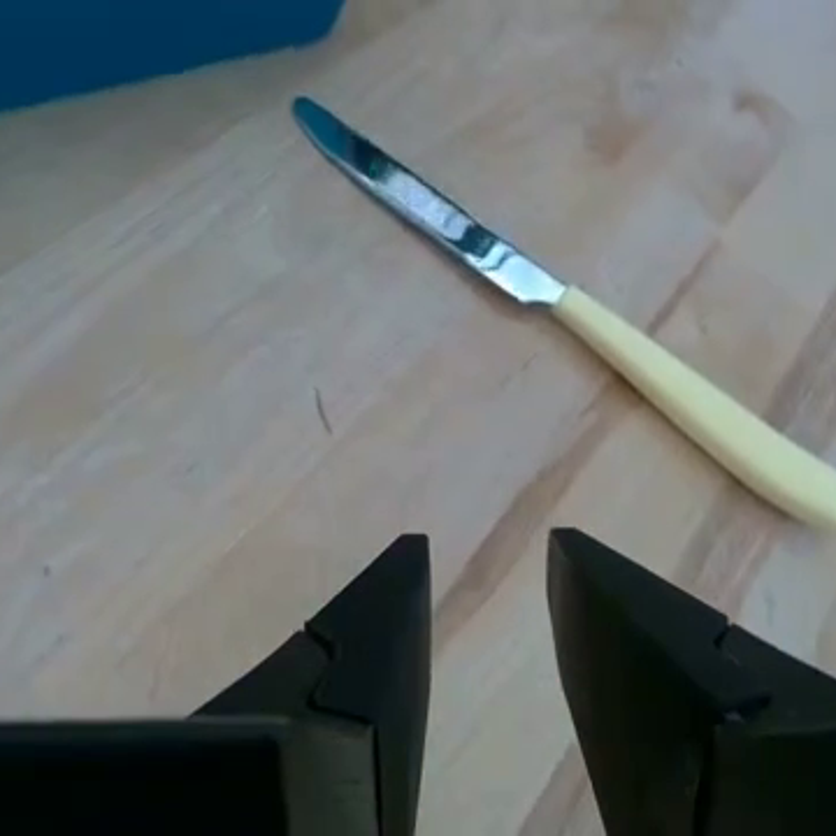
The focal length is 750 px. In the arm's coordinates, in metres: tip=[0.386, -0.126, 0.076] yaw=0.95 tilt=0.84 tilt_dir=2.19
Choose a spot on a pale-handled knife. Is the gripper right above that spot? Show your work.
Pale-handled knife: pixel (786, 474)
Going straight down, the gripper lands at: (339, 641)
Error right in the image ≈ 0.131 m
Error up in the image ≈ 0.052 m
Image right, in the arm's axes = (cos(yaw), sin(yaw)) = (cos(0.95), sin(0.95)) = (0.582, 0.813)
Image up, in the arm's axes = (-sin(yaw), cos(yaw)) = (-0.813, 0.582)
Move = error right × image right + error up × image up = 0.131 × (0.582, 0.813) + 0.052 × (-0.813, 0.582) = (0.034, 0.137) m
Target = tip + move = (0.386, -0.126) + (0.034, 0.137) = (0.420, 0.011) m
Length of the move = √(0.034² + 0.137²) = 0.141 m
Lined up (within 0.02 m)? 0.141 ≥ 0.02, so no
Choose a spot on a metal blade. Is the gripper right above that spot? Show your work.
Metal blade: pixel (351, 152)
Going straight down, the gripper lands at: (339, 641)
Error right in the image ≈ -0.003 m
Error up in the image ≈ 0.150 m
Image right, in the arm's axes = (cos(yaw), sin(yaw)) = (cos(0.95), sin(0.95)) = (0.582, 0.813)
Image up, in the arm's axes = (-sin(yaw), cos(yaw)) = (-0.813, 0.582)
Move = error right × image right + error up × image up = -0.003 × (0.582, 0.813) + 0.150 × (-0.813, 0.582) = (-0.124, 0.085) m
Target = tip + move = (0.386, -0.126) + (-0.124, 0.085) = (0.262, -0.041) m
Length of the move = √((-0.124)² + 0.085²) = 0.150 m
Lined up (within 0.02 m)? 0.150 ≥ 0.02, so no
